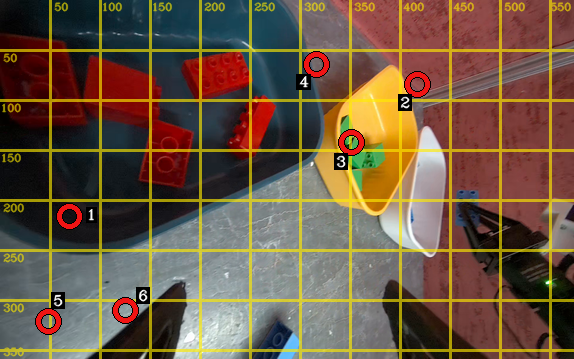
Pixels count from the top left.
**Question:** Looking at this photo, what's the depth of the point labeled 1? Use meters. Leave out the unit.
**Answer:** 0.138

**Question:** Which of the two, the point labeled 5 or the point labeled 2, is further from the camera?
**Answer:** point labeled 2

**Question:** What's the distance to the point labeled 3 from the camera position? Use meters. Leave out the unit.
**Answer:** 0.322

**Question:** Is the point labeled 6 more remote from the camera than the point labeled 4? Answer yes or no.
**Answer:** no

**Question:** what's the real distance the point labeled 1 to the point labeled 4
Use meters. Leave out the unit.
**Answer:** 0.338

